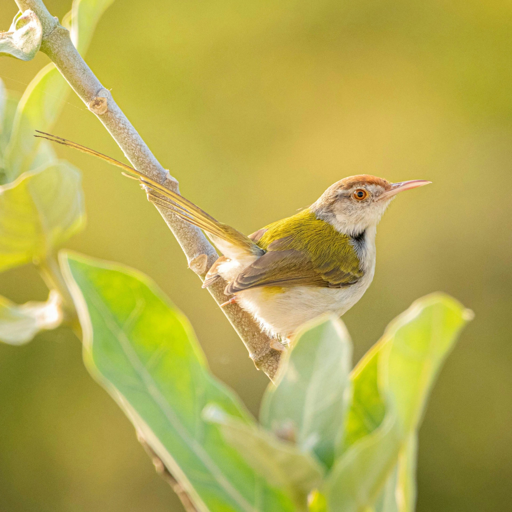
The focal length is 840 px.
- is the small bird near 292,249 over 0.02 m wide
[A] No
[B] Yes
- B
